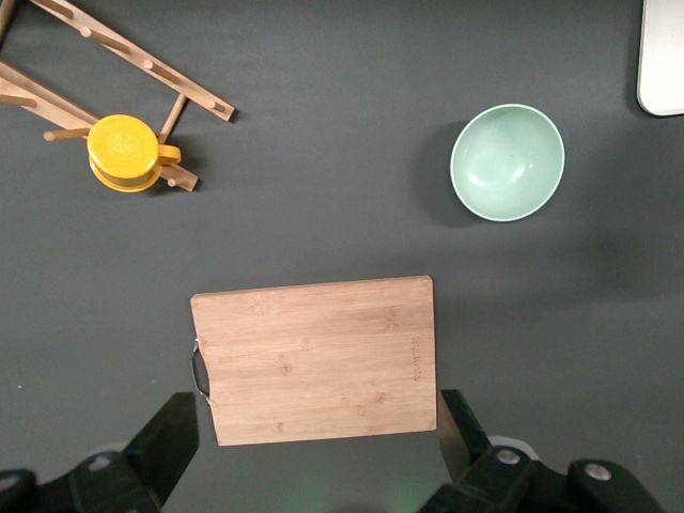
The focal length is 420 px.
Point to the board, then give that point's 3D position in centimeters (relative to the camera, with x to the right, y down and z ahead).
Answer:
[321,358], at (-3.4, 13.7, 58.4)

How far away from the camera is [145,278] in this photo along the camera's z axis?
1.869ft

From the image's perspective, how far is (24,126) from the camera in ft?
1.70

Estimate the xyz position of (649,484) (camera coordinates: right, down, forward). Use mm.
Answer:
(481, 354, 652)

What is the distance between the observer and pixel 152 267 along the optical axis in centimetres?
56.6

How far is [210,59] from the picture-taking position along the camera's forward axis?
0.50 m

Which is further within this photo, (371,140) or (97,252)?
(97,252)

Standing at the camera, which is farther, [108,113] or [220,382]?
[220,382]

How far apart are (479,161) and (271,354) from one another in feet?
1.24

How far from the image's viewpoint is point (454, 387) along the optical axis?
612mm

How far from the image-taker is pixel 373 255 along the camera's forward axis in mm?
562

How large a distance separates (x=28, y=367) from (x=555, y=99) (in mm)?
814

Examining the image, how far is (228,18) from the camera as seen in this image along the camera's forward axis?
0.49m

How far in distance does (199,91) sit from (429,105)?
0.916 feet

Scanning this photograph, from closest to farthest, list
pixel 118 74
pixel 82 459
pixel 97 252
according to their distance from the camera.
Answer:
1. pixel 118 74
2. pixel 97 252
3. pixel 82 459

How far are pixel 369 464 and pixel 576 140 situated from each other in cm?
55.1

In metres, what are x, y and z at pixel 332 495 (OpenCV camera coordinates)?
(-0.020, 0.375, 0.657)

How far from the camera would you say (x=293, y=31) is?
0.49 meters
